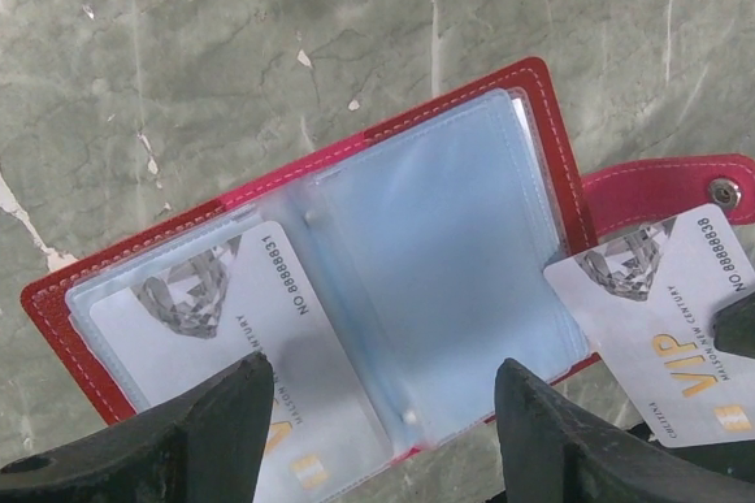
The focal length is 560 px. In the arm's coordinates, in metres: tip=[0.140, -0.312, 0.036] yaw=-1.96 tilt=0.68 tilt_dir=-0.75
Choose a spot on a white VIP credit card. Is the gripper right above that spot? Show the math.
White VIP credit card: pixel (646, 287)
Going straight down, the gripper lands at: (366, 343)
Error right in the picture ≈ 0.079 m
Error up in the picture ≈ 0.017 m
Picture right, in the arm's axes = (cos(yaw), sin(yaw)) = (cos(-1.96), sin(-1.96)) = (-0.379, -0.925)
Picture up, in the arm's axes = (-sin(yaw), cos(yaw)) = (0.925, -0.379)
Move = error right × picture right + error up × picture up = 0.079 × (-0.379, -0.925) + 0.017 × (0.925, -0.379) = (-0.014, -0.080) m
Target = tip + move = (0.140, -0.312) + (-0.014, -0.080) = (0.126, -0.392) m
Distance to move = √((-0.014)² + (-0.080)²) = 0.081 m
Lined up (within 0.02 m)? 0.081 ≥ 0.02, so no
